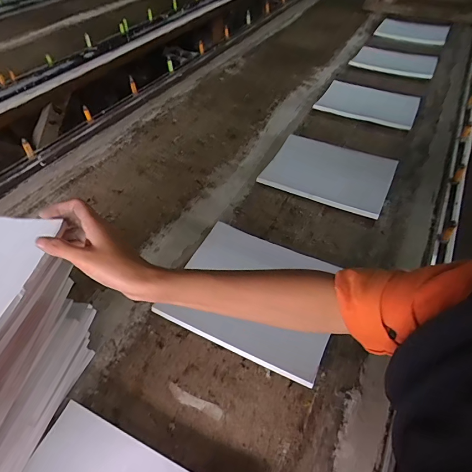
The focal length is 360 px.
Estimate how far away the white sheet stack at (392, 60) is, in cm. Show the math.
Edges: (354, 57), (435, 69)
Real size ≈ 31.3 cm
Size in the image = √((435 - 354)² + (69 - 57)²) = 82 px
Depth = focal length · real size / size in the image = 360 · 31.3 / 82 = 137.4 cm
